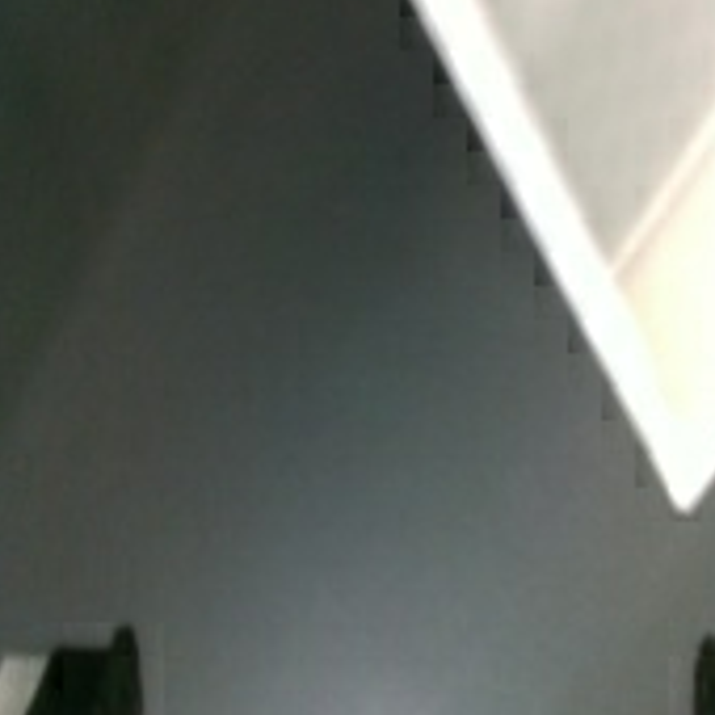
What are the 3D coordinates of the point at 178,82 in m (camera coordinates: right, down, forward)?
(-0.033, -0.029, 0.124)

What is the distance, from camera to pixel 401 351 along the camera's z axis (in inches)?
5.34

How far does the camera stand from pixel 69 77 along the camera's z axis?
124mm

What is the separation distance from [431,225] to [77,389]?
0.074m

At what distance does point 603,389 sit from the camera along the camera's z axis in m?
0.138

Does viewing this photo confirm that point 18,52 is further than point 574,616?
No

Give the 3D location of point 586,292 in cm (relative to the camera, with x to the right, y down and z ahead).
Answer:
(3.1, -0.5, 8.9)

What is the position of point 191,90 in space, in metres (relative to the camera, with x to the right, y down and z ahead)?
(-0.031, -0.028, 0.125)

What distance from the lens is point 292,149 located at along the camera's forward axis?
0.127m

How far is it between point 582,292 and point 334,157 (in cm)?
5.4

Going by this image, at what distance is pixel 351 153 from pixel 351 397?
0.094 feet

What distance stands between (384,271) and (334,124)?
0.019 meters

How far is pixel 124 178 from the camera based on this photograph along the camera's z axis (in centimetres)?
12.8

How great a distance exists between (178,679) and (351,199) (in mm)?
73

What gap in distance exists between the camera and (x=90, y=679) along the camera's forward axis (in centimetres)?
7.7

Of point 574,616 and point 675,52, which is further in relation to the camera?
point 574,616

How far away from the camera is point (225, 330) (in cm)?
13.4

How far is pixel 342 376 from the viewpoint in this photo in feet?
0.449

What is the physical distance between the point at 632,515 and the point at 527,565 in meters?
0.023

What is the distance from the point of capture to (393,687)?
152 mm
